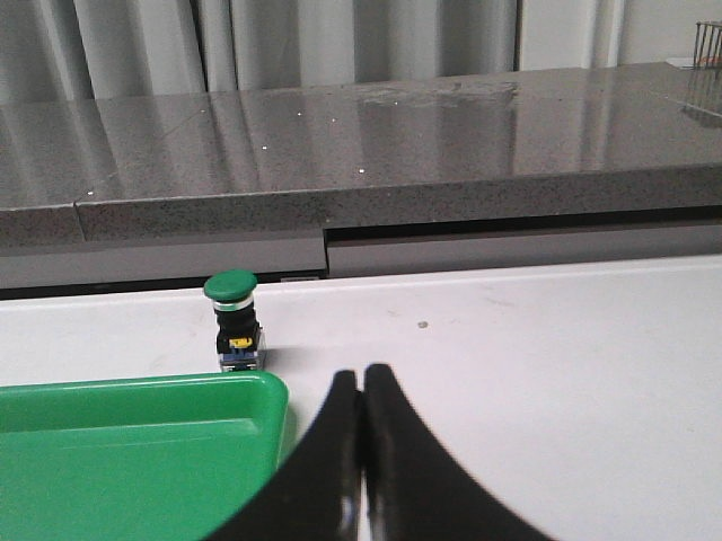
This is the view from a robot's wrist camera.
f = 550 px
Prompt: Report the point-to-point distance between point <615, 255> and point <168, 41>. [centimetres]
Response: 85.8

Prompt: depth of point <247, 449>
[centimetres]
Response: 36.0

Prompt: How far is it from point <97, 260> over to point <214, 287> in centimetres?
Response: 22.3

Prompt: Work out how much farther point <168, 41> lies from the camera than point <619, 244> does. [centimetres]
Response: 46.4

Prompt: What's the depth of point <615, 255> in this frame in centimetres?
Response: 56.8

Prompt: distance from point <271, 42> to point <247, 449> in centimetres?
Response: 87.8

Prompt: Tell me the distance from the viewpoint to point <271, 42>. [centimetres]
Response: 105.4

